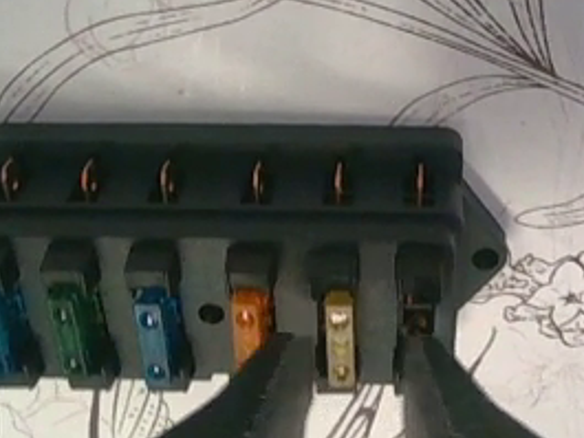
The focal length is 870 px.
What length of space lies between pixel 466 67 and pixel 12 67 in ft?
0.28

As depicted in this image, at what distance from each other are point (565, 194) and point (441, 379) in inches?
2.90

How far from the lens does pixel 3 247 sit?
158 millimetres

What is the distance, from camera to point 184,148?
0.17 metres

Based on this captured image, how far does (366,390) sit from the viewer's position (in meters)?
0.21

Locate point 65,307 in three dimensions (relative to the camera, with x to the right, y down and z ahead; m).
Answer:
(-0.040, 0.016, 0.156)

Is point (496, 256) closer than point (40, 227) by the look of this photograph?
No

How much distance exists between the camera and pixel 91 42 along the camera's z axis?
0.548 feet

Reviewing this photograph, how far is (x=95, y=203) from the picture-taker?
16.2cm

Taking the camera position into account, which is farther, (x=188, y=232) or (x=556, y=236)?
(x=556, y=236)

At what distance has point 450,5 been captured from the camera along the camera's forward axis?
0.511 ft

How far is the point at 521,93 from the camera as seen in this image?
0.16 metres

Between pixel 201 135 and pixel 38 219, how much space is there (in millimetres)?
34

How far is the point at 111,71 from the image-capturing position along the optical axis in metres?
0.17

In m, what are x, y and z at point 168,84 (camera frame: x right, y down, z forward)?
(-0.023, -0.026, 0.170)

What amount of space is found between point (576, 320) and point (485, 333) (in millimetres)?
21

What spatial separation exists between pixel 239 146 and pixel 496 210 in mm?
55

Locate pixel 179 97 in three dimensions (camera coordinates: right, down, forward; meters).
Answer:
(-0.021, -0.023, 0.171)

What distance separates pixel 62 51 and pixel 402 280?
0.08 m

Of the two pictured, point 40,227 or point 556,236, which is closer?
point 40,227

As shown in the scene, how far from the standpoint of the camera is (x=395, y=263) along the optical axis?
0.499 ft
